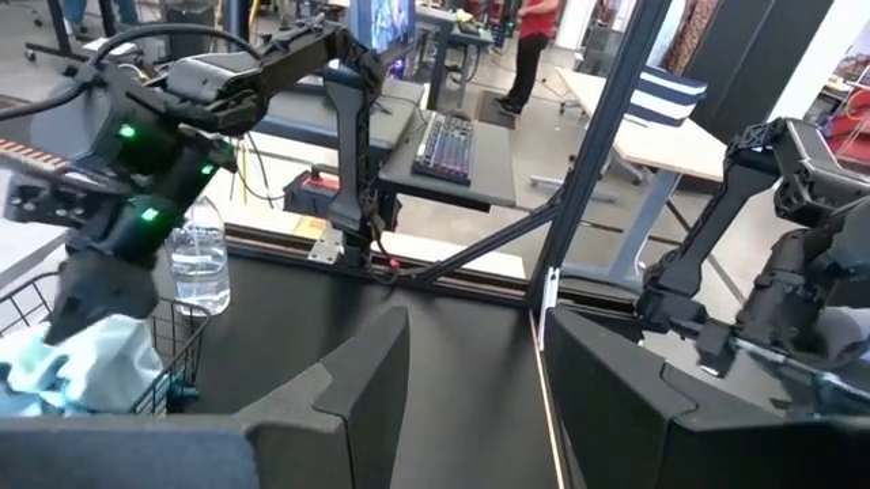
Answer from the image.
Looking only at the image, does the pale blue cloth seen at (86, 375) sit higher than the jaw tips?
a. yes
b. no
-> b
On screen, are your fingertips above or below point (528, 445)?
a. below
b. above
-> b
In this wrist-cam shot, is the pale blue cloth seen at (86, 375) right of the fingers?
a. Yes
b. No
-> b
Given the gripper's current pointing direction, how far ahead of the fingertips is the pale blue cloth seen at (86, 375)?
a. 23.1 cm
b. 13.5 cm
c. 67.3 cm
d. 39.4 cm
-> a
